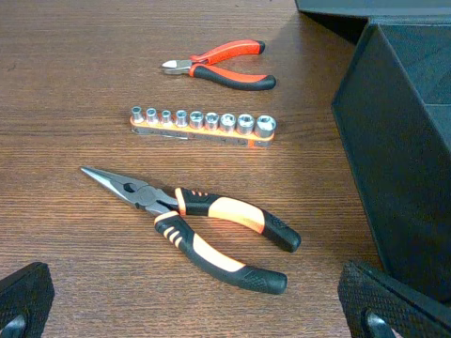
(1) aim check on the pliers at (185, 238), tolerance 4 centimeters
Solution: no
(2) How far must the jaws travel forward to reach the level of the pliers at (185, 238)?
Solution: approximately 8.5 centimeters
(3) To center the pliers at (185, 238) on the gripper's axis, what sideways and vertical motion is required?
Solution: left 0.7 centimeters, then down 5.3 centimeters
